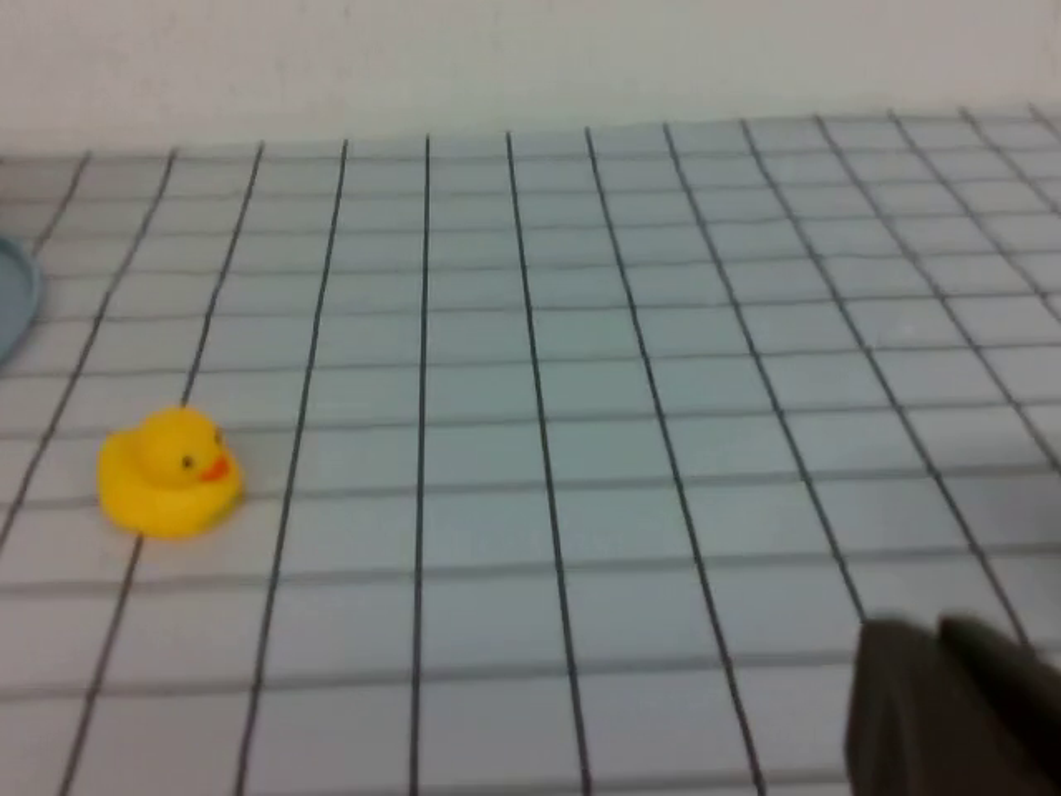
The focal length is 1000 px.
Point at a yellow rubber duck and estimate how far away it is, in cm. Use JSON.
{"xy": [168, 473], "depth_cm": 28.1}
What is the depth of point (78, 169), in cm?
45.2
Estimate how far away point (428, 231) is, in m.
0.43
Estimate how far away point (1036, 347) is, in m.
0.38
